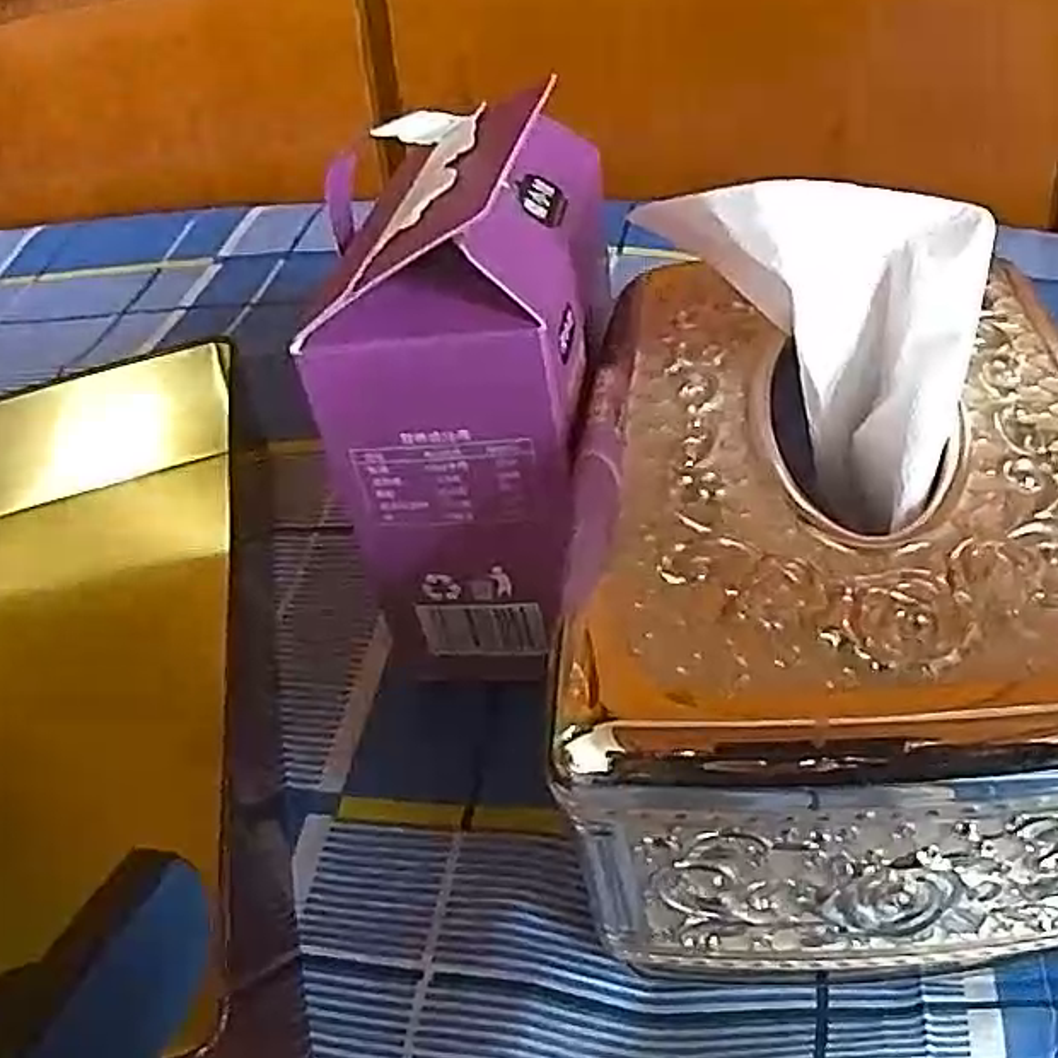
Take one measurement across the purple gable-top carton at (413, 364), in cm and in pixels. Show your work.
Real span ~ 6.7 cm
Edge pixels: (292, 346), (583, 391)
Span in pixels = sqrt((583 - 292)**2 + (391 - 346)**2) = 294 px
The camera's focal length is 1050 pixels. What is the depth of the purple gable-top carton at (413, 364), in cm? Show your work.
Depth = focal length * real span / span in pixels = 1050 * 6.7 / 294 = 23.9 cm
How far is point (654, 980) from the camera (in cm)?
22.8
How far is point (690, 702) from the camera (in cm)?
16.8
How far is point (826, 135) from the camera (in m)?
0.53
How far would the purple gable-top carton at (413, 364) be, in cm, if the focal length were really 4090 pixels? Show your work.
Depth = focal length * real span / span in pixels = 4090 * 6.7 / 294 = 93.2 cm
